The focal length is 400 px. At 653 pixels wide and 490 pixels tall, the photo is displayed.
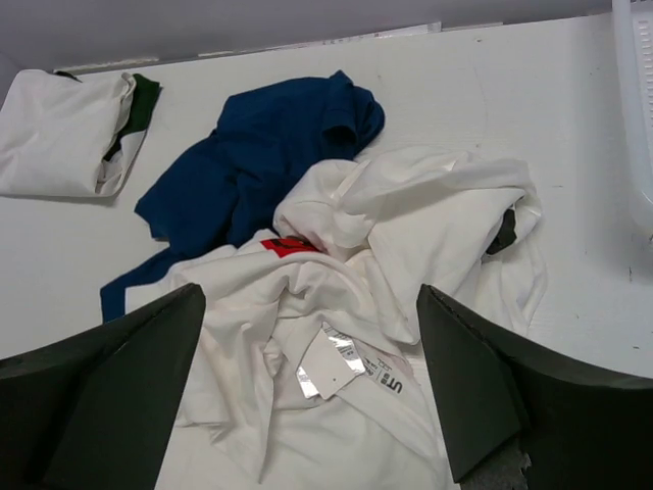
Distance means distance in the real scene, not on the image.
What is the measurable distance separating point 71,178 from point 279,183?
0.316 meters

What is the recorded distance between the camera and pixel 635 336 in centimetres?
36.1

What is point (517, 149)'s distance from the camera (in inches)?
17.62

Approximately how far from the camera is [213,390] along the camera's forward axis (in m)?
0.391

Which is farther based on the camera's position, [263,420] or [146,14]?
[146,14]

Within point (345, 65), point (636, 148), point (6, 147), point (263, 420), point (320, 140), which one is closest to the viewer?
point (636, 148)

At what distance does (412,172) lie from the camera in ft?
1.226

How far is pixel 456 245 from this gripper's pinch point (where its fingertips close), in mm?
230

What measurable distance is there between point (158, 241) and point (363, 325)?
300 millimetres

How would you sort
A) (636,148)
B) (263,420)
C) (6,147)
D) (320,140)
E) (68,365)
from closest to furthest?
(68,365), (636,148), (263,420), (320,140), (6,147)

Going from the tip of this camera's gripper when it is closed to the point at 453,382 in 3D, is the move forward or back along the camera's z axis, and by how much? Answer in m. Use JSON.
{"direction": "back", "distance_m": 0.038}

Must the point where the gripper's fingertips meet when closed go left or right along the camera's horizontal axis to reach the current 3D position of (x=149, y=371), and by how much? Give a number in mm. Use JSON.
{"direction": "left", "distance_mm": 41}

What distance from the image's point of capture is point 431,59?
1.704 ft

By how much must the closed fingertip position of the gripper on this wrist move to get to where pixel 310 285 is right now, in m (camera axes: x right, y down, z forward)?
(-0.010, 0.017, 0.243)

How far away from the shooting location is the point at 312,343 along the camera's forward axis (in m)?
0.431

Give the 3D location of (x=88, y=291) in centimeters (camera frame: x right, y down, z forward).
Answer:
(-32.1, 5.4, 53.3)

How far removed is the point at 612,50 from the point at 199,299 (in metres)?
0.551

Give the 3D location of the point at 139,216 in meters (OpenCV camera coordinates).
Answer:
(-0.261, -0.048, 0.553)

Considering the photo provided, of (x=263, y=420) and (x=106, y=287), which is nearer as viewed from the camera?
(x=263, y=420)

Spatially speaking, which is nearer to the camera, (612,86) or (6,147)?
(612,86)

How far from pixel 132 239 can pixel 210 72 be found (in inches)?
11.11

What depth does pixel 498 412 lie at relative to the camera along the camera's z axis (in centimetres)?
8.3

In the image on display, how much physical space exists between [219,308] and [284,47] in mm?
427

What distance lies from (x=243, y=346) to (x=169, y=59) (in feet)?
1.796

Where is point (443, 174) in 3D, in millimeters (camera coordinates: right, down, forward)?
(103, -68, 353)

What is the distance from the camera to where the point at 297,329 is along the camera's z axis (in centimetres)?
42.3

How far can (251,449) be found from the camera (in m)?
0.412
